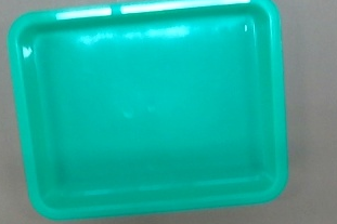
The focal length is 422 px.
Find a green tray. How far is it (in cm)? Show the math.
Position in the image: (149, 104)
Endpoints: (17, 118), (284, 95)
Span in the image = sqrt((284 - 17)**2 + (118 - 95)**2) = 268 px
Real span ~ 33.0 cm
Distance from the camera = focal length * real span / span in the image = 422 * 33.0 / 268 = 52.0 cm
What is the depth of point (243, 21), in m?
0.53
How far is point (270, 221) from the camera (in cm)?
57.0
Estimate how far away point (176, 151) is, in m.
0.56
